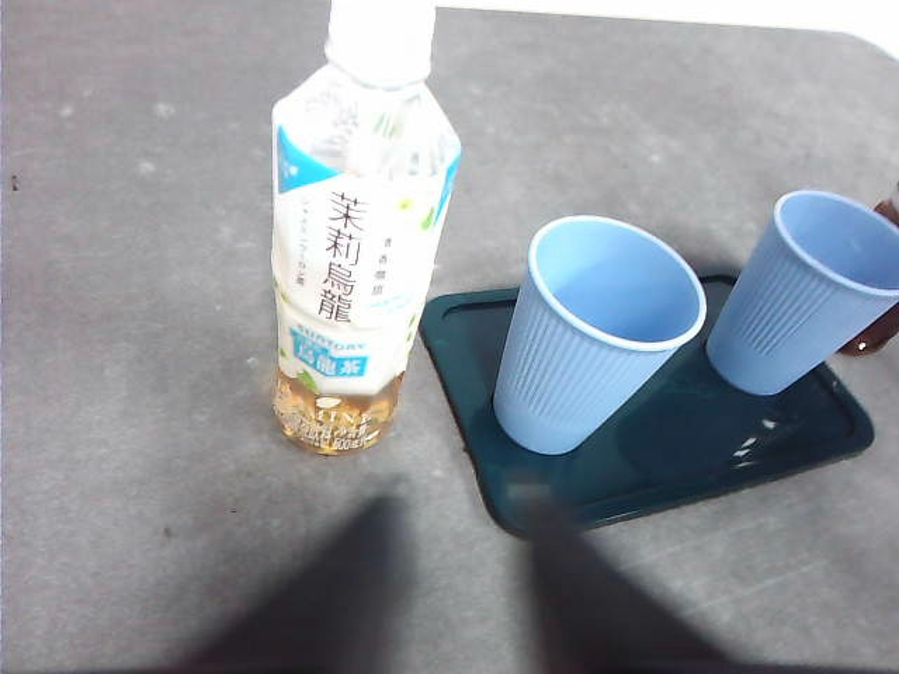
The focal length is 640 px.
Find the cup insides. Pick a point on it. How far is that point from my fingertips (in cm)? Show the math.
Where the fingertips would meet: pixel (465, 491), depth ≈ 12.3 cm
Cup insides: pixel (618, 281), depth ≈ 33.1 cm
Ahead = object depth - fingertip depth = 33.1 - 12.3 = 20.8 cm
Right of the fingertips ≈ 8.1 cm
Down from the fingertips ≈ -5.9 cm
Straight-line distance = √(ahead² + right² + down²) = √(20.8² + 8.1² + (-5.9)²) = 23.1 cm
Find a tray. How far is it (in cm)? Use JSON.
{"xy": [674, 465], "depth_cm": 36.2}
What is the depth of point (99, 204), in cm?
39.8
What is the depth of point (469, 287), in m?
0.424
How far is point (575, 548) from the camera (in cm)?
9.0
